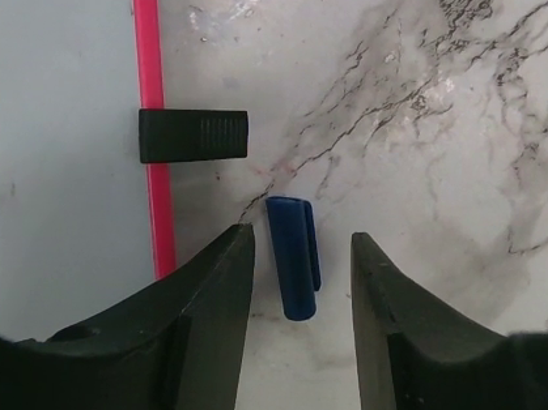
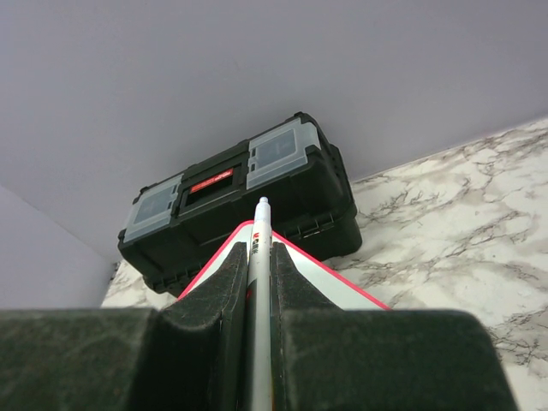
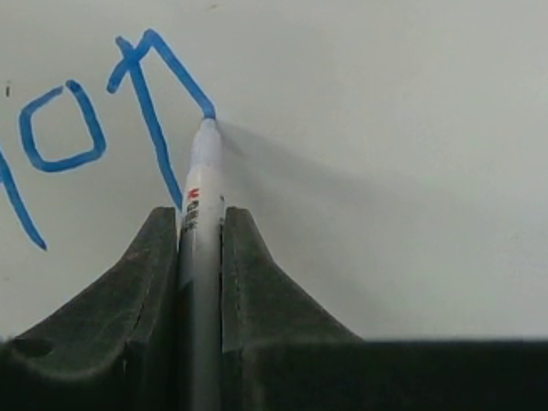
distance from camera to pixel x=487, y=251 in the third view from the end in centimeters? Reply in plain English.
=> The estimated depth of pixel x=487, y=251 in the third view from the end from the camera is 18.2 cm.
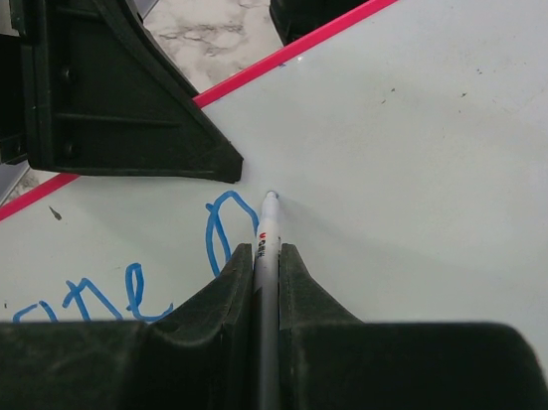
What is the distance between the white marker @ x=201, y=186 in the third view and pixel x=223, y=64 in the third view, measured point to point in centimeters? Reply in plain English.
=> As the crow flies, the white marker @ x=201, y=186 in the third view to pixel x=223, y=64 in the third view is 4.8 cm.
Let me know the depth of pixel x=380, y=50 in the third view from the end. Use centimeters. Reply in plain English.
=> Relative to the camera, pixel x=380, y=50 in the third view from the end sits at a depth of 55.0 cm.
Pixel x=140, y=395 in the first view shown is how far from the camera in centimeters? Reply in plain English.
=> As far as I can tell, pixel x=140, y=395 in the first view shown is 6.5 cm from the camera.
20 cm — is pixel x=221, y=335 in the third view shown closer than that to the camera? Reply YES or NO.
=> YES
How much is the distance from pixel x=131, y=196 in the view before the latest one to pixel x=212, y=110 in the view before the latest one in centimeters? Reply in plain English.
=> Taking depth into account, pixel x=131, y=196 in the view before the latest one and pixel x=212, y=110 in the view before the latest one are 3.7 cm apart.
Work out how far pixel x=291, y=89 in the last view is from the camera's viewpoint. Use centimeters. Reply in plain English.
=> The z-distance from the camera to pixel x=291, y=89 in the last view is 18.2 cm.
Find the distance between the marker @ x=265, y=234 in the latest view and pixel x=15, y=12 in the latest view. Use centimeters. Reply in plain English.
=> A string stretched from the marker @ x=265, y=234 in the latest view to pixel x=15, y=12 in the latest view would measure 11.5 cm.
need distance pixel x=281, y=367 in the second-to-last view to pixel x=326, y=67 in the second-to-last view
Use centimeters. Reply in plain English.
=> The Euclidean distance from pixel x=281, y=367 in the second-to-last view to pixel x=326, y=67 in the second-to-last view measures 15.8 cm.
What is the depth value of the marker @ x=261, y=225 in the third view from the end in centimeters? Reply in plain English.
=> In camera coordinates, the marker @ x=261, y=225 in the third view from the end has a depth of 16.2 cm.
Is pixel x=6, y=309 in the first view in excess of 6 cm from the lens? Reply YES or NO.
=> YES
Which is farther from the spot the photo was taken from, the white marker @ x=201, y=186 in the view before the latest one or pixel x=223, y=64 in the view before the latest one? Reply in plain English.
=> From the camera's viewpoint, the farther of the white marker @ x=201, y=186 in the view before the latest one and pixel x=223, y=64 in the view before the latest one is pixel x=223, y=64 in the view before the latest one.
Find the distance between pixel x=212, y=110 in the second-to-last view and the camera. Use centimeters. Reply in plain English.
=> The camera's distance to pixel x=212, y=110 in the second-to-last view comes out to 18.7 cm.
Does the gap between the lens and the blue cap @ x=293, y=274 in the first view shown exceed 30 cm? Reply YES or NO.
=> NO
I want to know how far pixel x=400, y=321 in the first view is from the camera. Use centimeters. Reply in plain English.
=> The distance between the lens and pixel x=400, y=321 in the first view is 8.1 cm.
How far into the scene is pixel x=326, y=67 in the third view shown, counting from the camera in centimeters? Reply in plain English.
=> Relative to the camera, pixel x=326, y=67 in the third view shown sits at a depth of 18.4 cm.
